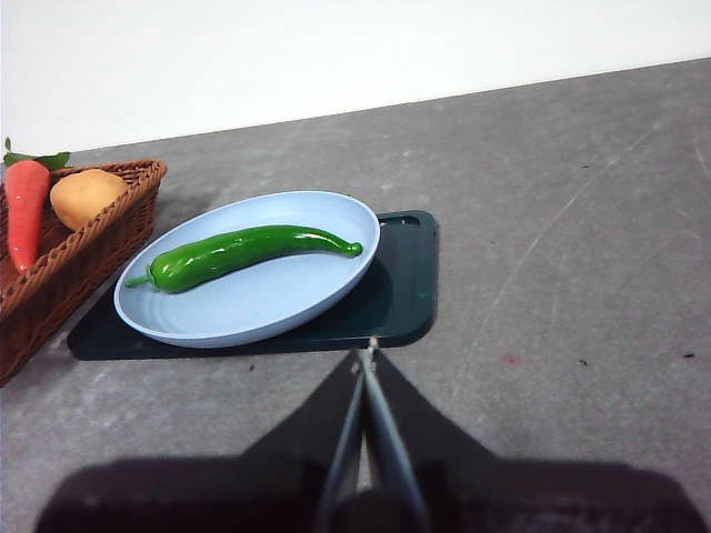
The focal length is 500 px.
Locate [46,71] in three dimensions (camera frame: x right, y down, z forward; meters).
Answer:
(-0.477, -0.291, 0.752)

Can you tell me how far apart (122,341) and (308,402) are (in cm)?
30.9

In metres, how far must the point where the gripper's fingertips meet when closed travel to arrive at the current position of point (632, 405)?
0.18

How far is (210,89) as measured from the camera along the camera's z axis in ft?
2.42

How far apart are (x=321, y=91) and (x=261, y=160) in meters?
0.16

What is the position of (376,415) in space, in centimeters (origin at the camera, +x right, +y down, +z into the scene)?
(0.2, 3.2, 10.5)

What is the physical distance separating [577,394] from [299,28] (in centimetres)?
60.1

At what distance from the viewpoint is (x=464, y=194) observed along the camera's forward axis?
1.490ft

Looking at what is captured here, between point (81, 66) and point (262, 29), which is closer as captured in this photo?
point (262, 29)

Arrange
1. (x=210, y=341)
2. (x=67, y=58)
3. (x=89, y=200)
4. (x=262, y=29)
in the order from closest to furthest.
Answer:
(x=210, y=341) → (x=89, y=200) → (x=262, y=29) → (x=67, y=58)

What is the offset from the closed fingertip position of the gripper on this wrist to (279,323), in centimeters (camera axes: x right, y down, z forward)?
(-5.3, 0.6, 18.2)

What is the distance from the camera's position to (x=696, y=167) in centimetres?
41.4

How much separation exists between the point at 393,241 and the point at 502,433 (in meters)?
0.20

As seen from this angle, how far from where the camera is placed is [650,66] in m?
0.65

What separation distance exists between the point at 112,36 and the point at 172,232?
455mm

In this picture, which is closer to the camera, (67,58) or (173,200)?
(173,200)

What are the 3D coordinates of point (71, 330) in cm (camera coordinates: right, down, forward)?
(-22.1, 4.9, 38.0)

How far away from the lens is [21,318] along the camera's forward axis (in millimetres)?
339

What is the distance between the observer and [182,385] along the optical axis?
0.32 metres

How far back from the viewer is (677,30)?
61.8cm

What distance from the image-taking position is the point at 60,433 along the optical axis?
11.88 inches

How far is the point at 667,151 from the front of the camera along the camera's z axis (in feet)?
1.46

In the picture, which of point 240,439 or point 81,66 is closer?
point 240,439

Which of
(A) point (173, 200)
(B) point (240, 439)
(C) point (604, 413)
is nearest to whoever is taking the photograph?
(C) point (604, 413)

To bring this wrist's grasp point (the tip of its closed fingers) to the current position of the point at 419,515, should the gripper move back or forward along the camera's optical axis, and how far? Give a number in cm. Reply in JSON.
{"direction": "back", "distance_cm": 5.2}

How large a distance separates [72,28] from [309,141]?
1.265 ft

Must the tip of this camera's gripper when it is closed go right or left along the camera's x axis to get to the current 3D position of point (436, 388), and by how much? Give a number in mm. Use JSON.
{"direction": "right", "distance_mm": 39}
